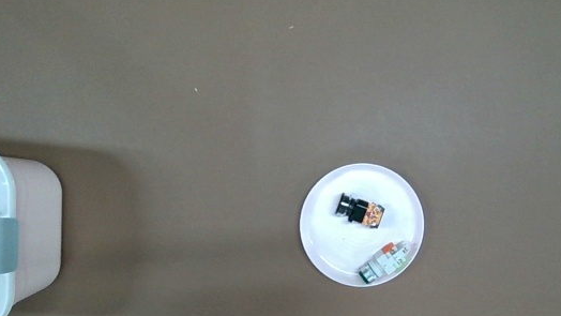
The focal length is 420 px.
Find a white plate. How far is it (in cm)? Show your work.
Position in the image: (338, 245)
Edges: (300, 225), (423, 225)
Size in pixels = 423 - 300 = 123 px
Physical size ≈ 18.4 cm
Distance from the camera = focal length * physical size / size in pixels = 420 * 18.4 / 123 = 62.8 cm
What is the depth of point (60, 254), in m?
0.63
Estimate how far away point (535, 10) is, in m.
0.60
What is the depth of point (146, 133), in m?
0.62
